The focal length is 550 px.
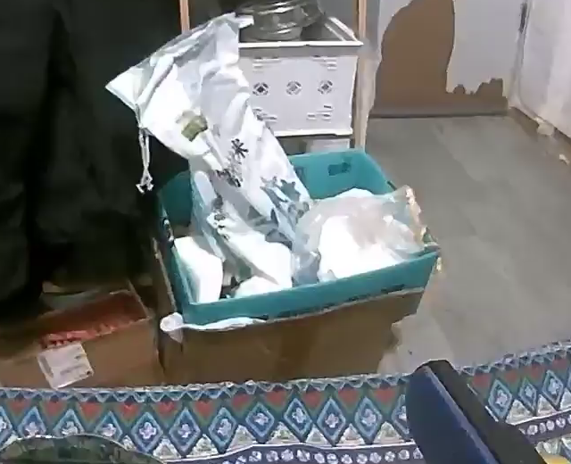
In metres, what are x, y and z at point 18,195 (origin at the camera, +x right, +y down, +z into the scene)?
(-0.329, -0.043, 0.619)

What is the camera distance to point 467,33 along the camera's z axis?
175.8 centimetres

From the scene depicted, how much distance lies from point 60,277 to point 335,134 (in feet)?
1.819

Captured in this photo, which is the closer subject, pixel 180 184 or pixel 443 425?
pixel 443 425

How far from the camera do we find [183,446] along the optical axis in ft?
1.509

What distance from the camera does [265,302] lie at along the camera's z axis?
2.144 ft

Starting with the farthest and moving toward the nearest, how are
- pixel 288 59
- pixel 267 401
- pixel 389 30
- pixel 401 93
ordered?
pixel 401 93 → pixel 389 30 → pixel 288 59 → pixel 267 401

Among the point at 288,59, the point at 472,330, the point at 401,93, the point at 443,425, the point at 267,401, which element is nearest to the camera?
the point at 443,425

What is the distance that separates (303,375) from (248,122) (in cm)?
37.1

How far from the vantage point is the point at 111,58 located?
0.619m

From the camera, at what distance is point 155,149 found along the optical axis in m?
0.654

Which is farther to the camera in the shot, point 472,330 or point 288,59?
point 472,330

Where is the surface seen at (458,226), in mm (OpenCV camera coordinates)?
(458, -11, 1398)

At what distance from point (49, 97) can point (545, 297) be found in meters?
1.133

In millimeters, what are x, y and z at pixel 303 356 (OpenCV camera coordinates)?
(29, 172, 749)

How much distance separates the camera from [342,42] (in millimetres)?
815

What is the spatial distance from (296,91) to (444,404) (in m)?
0.797

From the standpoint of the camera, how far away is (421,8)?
166.8 cm

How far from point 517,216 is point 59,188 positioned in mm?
1225

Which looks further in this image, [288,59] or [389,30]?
[389,30]

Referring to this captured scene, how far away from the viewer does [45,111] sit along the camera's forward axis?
24.34 inches

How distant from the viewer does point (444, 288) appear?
1.202 m

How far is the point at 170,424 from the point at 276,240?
1.041 feet
